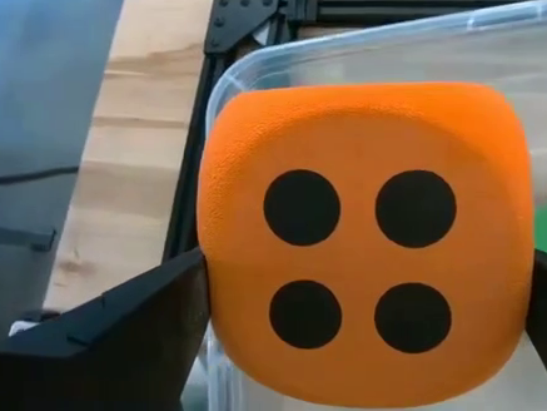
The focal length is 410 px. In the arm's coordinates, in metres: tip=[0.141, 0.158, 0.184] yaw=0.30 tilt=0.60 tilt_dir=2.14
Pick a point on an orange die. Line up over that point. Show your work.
Orange die: pixel (364, 242)
Going straight down, the gripper lands at: (365, 259)
Gap right in the picture ≈ 0.003 m
Gap up in the picture ≈ 0.002 m
Picture right, in the arm's axes = (cos(yaw), sin(yaw)) = (cos(0.30), sin(0.30)) = (0.955, 0.296)
Picture up, in the arm's axes = (-sin(yaw), cos(yaw)) = (-0.296, 0.955)
Move = gap right × picture right + gap up × picture up = 0.003 × (0.955, 0.296) + 0.002 × (-0.296, 0.955) = (0.002, 0.003) m
Goal = tip + move = (0.141, 0.158) + (0.002, 0.003) = (0.143, 0.161) m
Distance to move = √(0.002² + 0.003²) = 0.004 m
Lined up to begin with (within 0.02 m)? 0.004 < 0.02, so yes
